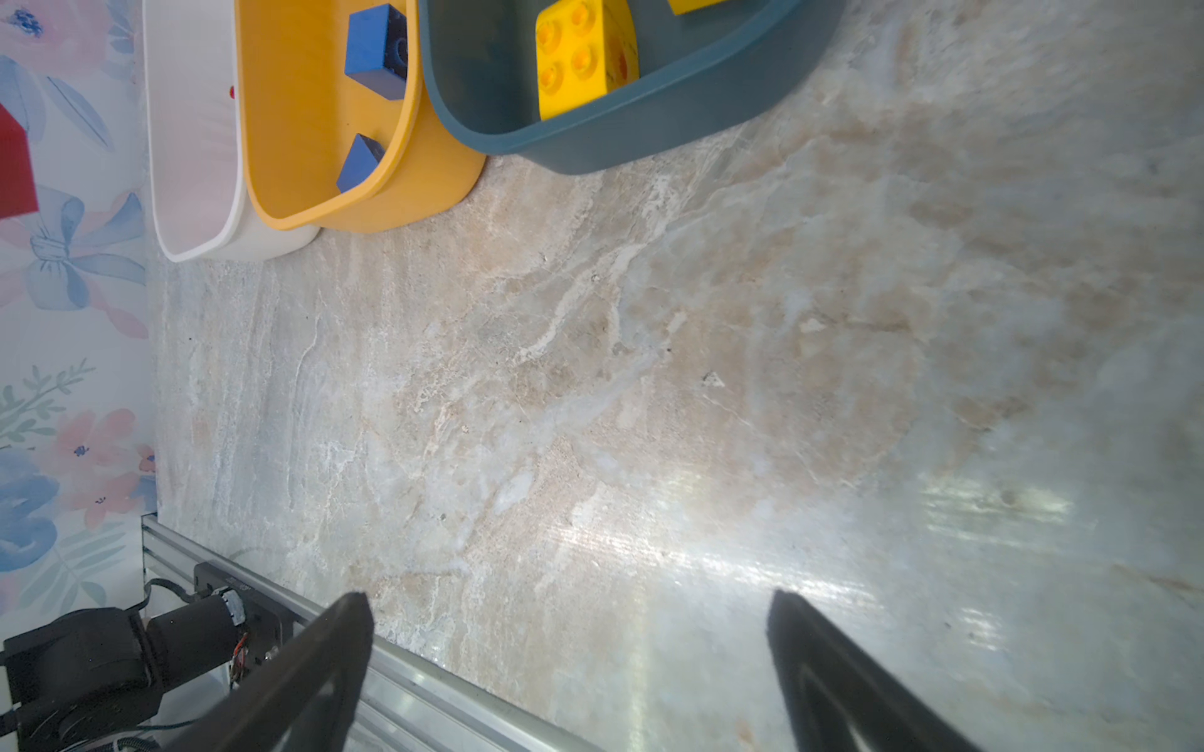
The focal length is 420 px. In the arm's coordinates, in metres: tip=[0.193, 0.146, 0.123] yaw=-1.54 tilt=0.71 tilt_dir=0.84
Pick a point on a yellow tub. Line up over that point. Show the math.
Yellow tub: pixel (303, 108)
Where the gripper would land: (698, 494)
Offset right in the picture ≈ -0.255 m
Offset up in the picture ≈ 0.224 m
Picture right, in the arm's axes = (cos(yaw), sin(yaw)) = (cos(-1.54), sin(-1.54)) = (0.031, -1.000)
Picture up, in the arm's axes = (-sin(yaw), cos(yaw)) = (1.000, 0.031)
Move = offset right * picture right + offset up * picture up = -0.255 * (0.031, -1.000) + 0.224 * (1.000, 0.031) = (0.216, 0.262) m
Goal = tip + move = (0.193, 0.146) + (0.216, 0.262) = (0.409, 0.408) m
Distance to move = sqrt(0.216^2 + 0.262^2) = 0.340 m
Lined up before the move (within 0.02 m)? 0.340 >= 0.02, so no
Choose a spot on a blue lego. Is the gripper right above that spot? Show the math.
Blue lego: pixel (378, 42)
Where the gripper would land: (698, 494)
Offset right in the picture ≈ -0.165 m
Offset up in the picture ≈ 0.228 m
Picture right, in the arm's axes = (cos(yaw), sin(yaw)) = (cos(-1.54), sin(-1.54)) = (0.031, -1.000)
Picture up, in the arm's axes = (-sin(yaw), cos(yaw)) = (1.000, 0.031)
Move = offset right * picture right + offset up * picture up = -0.165 * (0.031, -1.000) + 0.228 * (1.000, 0.031) = (0.223, 0.172) m
Goal = tip + move = (0.193, 0.146) + (0.223, 0.172) = (0.416, 0.318) m
Distance to move = sqrt(0.223^2 + 0.172^2) = 0.282 m
Lined up (within 0.02 m)? 0.282 >= 0.02, so no
